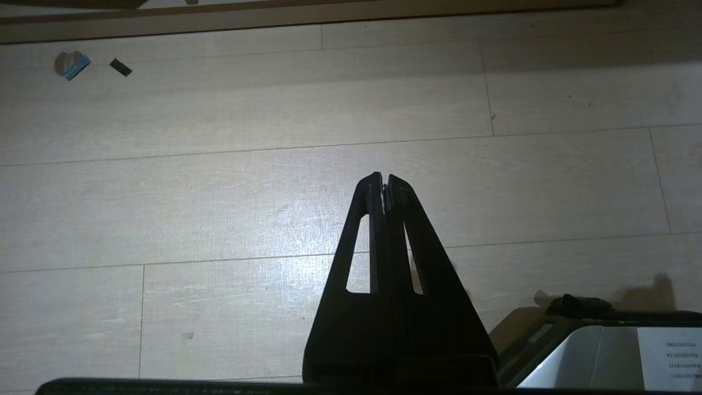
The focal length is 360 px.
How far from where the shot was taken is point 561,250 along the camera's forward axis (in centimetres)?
61.3

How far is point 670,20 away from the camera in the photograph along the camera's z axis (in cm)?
68.0

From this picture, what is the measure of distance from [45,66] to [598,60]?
3.501 ft

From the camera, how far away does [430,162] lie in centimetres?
64.5

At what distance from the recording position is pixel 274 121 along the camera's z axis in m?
0.664

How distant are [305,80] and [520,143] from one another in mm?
415

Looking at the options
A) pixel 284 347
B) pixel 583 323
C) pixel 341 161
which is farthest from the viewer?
pixel 341 161

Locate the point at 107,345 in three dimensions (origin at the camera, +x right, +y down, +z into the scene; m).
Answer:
(-0.419, 0.250, 0.602)

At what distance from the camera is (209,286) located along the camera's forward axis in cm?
61.3

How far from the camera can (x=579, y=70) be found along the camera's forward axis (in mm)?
668

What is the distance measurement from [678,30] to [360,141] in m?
0.641

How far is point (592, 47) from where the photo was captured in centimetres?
67.5

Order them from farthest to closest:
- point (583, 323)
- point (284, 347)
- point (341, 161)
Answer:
point (341, 161) → point (284, 347) → point (583, 323)

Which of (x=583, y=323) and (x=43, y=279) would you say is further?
(x=43, y=279)

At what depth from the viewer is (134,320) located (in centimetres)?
60.7

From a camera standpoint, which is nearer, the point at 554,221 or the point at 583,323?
the point at 583,323

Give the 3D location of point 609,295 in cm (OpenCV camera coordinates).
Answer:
(43.4, 16.3, 59.8)

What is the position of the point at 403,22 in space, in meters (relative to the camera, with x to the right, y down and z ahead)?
(0.099, -0.343, 0.693)

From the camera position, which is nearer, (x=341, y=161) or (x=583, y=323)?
(x=583, y=323)

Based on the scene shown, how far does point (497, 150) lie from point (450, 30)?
251 millimetres

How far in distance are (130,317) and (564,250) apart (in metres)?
0.756

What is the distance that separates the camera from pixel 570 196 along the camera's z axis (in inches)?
24.79

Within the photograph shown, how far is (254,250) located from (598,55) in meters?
0.734
